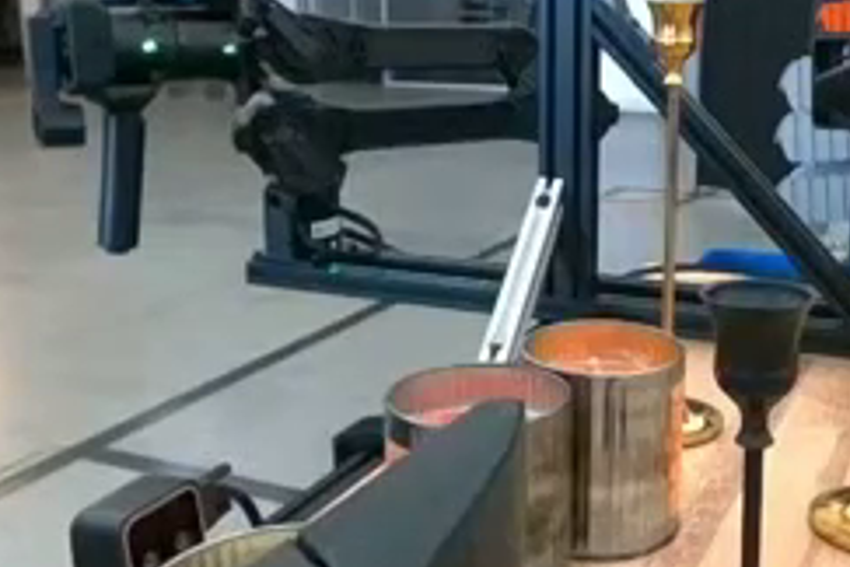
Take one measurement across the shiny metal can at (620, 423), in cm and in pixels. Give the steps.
Physical size ~ 10.4 cm
Edges: (596, 321), (649, 546)
Size in pixels = sqrt((649 - 596)**2 + (546 - 321)**2) = 231 px
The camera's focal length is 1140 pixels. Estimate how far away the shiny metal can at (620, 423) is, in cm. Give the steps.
Depth = focal length * physical size / size in pixels = 1140 * 10.4 / 231 = 51.3 cm
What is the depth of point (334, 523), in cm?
7.7
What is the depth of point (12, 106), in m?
5.75
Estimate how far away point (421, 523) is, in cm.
7.7
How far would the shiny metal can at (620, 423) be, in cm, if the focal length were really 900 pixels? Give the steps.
Depth = focal length * physical size / size in pixels = 900 * 10.4 / 231 = 40.5 cm
